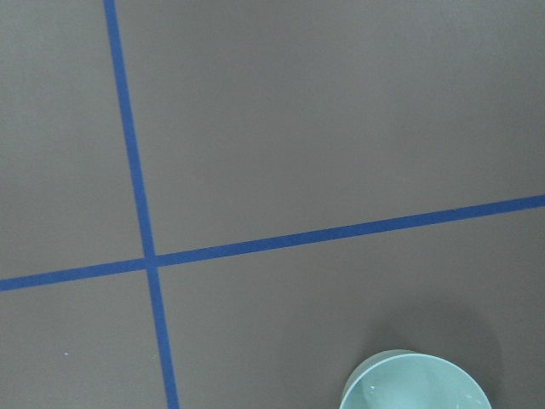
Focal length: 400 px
- is pixel column 355, row 303 closer than 70 cm to the camera
True or false?
- True
- Give me the depth of pixel column 311, row 319. Answer in centimeters.
- 35.0 cm
- distance from camera to pixel column 302, row 388 (centimeters)?
- 35.0 cm
